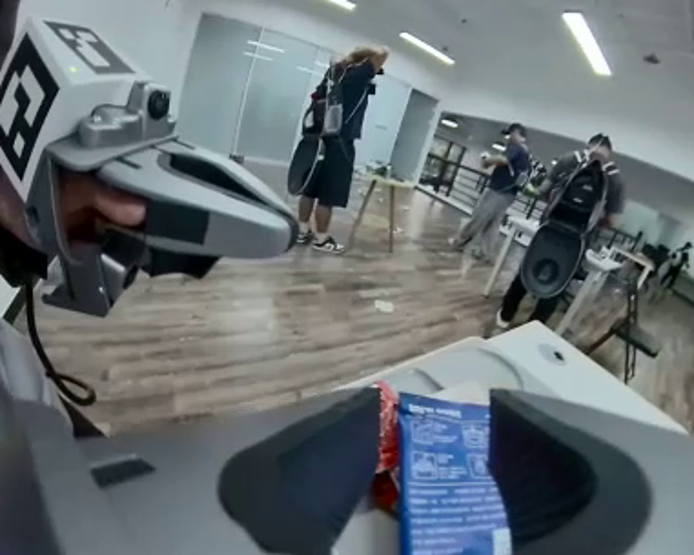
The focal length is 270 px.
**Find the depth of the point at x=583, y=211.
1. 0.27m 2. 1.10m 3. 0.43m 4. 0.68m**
2

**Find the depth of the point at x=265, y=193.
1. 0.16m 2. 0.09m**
1

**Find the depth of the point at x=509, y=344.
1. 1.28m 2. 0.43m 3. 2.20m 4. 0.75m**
2

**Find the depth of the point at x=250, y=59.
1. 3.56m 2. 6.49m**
1

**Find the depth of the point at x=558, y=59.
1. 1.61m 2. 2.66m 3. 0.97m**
2

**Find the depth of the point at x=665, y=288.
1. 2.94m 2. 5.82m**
1

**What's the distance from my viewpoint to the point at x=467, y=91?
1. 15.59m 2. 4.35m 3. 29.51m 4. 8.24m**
2

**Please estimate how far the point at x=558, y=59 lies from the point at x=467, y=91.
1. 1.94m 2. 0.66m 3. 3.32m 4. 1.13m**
1

